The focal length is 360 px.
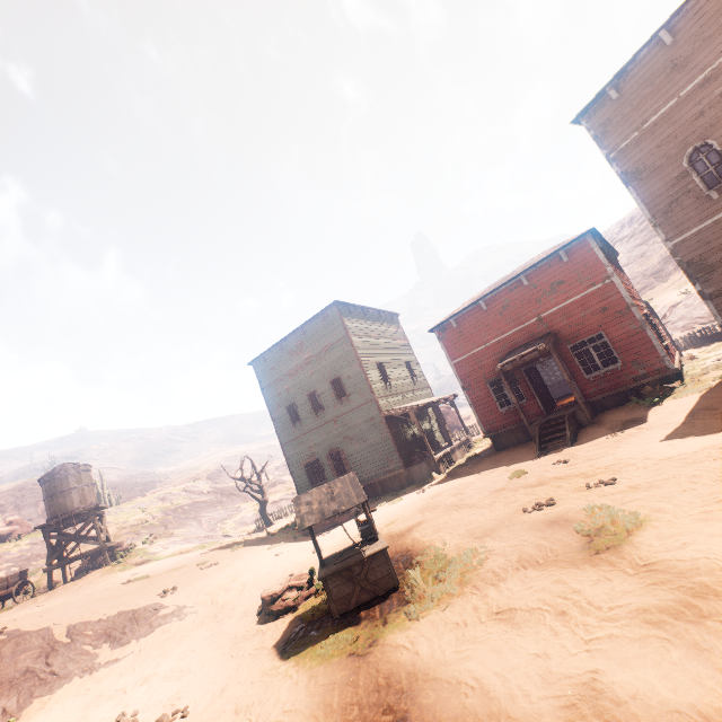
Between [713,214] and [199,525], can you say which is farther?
[199,525]

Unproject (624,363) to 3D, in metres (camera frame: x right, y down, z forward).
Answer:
(10.38, 0.11, 14.22)

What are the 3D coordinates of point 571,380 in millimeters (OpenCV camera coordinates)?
(8961, 841, 15375)

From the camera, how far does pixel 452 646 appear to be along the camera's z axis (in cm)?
472

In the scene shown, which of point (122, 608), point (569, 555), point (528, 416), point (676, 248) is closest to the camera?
point (569, 555)

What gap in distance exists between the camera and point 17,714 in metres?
8.52

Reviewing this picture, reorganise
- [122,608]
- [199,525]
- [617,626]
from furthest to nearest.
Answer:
[199,525] > [122,608] > [617,626]

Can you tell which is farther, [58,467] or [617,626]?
[58,467]

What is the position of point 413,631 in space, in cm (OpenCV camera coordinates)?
(80, 410, 547)

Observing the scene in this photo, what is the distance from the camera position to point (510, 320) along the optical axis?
55.4ft

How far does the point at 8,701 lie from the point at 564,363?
66.8 ft

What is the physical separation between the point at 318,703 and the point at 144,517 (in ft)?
127

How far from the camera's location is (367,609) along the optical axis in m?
6.86

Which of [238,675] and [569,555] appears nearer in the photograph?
[569,555]

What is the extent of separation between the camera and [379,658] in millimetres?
5148

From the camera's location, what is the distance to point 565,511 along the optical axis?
7.22 metres

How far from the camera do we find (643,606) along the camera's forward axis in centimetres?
392

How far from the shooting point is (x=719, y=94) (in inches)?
432

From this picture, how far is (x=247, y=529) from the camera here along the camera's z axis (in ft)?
113

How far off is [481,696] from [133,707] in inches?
281

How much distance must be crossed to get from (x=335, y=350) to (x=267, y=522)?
17.4 m

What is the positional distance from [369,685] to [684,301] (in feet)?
117

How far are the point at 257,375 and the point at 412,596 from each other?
2041 cm
